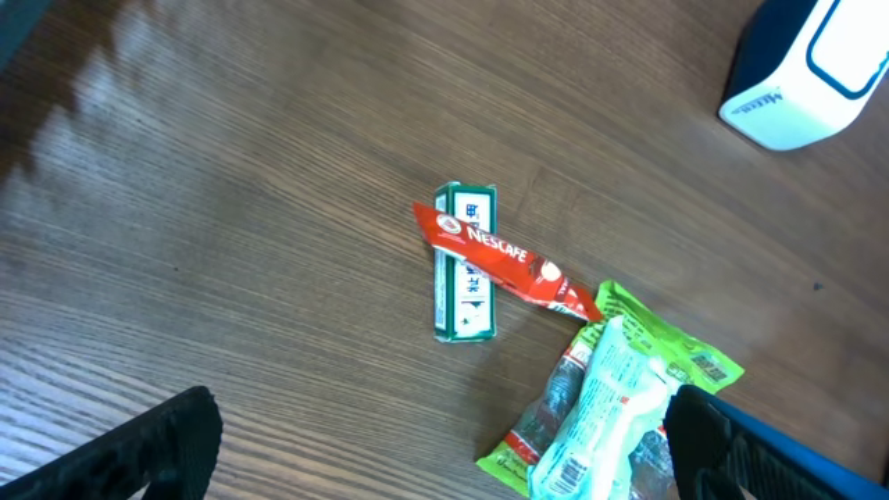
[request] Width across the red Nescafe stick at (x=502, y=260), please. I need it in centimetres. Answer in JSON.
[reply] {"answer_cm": 2.6}
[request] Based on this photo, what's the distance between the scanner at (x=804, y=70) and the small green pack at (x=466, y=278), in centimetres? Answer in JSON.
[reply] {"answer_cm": 29.9}
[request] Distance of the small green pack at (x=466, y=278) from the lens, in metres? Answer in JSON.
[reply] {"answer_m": 0.272}
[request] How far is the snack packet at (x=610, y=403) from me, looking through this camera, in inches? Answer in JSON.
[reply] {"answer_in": 10.8}
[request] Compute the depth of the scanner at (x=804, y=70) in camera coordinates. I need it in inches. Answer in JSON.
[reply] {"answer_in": 13.0}
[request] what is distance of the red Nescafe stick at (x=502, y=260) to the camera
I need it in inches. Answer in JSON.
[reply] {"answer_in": 10.9}
